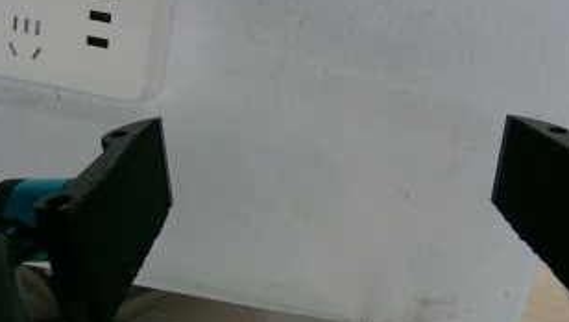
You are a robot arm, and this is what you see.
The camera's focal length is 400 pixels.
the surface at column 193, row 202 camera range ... 0.27m
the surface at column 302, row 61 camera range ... 0.25m
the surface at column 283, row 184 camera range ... 0.27m
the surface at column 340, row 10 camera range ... 0.24m
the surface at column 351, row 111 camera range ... 0.25m
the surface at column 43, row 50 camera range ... 0.22m
